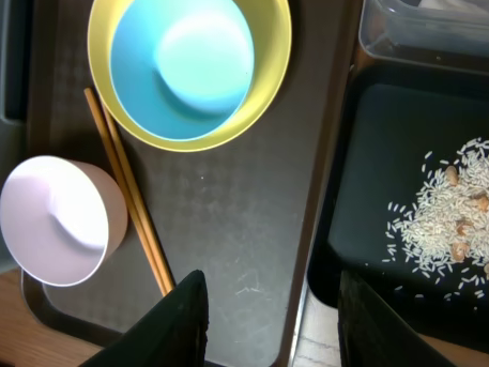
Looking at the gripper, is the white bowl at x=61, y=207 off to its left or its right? left
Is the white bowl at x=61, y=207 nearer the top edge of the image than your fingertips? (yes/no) yes
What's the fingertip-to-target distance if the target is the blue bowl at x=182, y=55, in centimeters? 26.4 cm
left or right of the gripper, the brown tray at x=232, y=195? left
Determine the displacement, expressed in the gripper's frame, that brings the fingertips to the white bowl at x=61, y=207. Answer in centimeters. 21.7 cm left, then 11.0 cm down, then 23.8 cm forward
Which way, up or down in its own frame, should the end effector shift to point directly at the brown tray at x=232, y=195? down
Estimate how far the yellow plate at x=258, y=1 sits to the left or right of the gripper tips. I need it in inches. 0.4 in left
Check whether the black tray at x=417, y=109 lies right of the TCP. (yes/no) yes
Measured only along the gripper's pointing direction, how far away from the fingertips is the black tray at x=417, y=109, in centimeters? 19.7 cm
